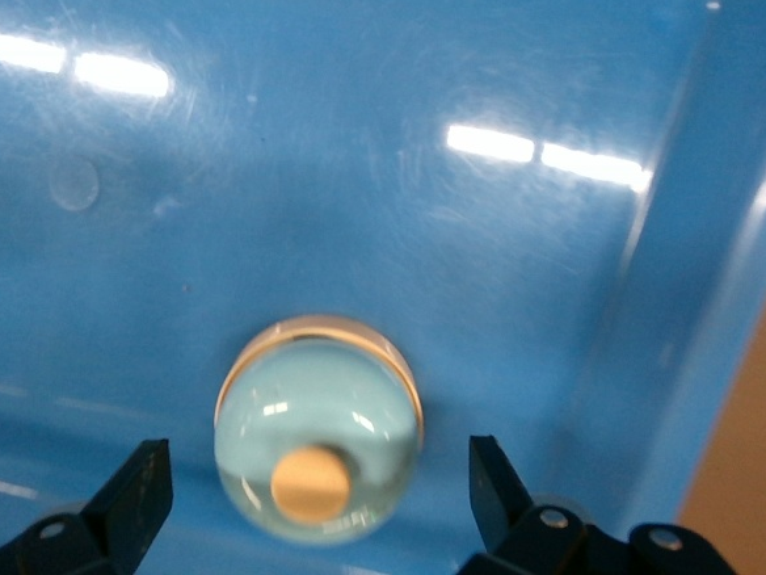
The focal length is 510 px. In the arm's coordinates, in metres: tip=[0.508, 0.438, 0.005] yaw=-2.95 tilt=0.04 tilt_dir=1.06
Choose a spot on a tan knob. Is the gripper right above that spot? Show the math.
Tan knob: at (311, 479)
Spot straight below the gripper: (319, 446)
Gap right in the picture ≈ 0.001 m
Gap up in the picture ≈ 0.012 m (measured in the arm's xy plane; from this camera angle, the point appears below the landing spot)
Picture right, in the arm's axes = (cos(yaw), sin(yaw)) = (cos(-2.95), sin(-2.95)) = (-0.982, -0.190)
Picture up, in the arm's axes = (-sin(yaw), cos(yaw)) = (0.190, -0.982)
Move = gap right * picture right + gap up * picture up = 0.001 * (-0.982, -0.190) + 0.012 * (0.190, -0.982) = (0.001, -0.012) m
Target = tip + move = (0.508, 0.438) + (0.001, -0.012) = (0.509, 0.426) m
Distance to move = sqrt(0.001^2 + (-0.012)^2) = 0.012 m
Lined up (within 0.02 m)? 0.012 < 0.02, so yes
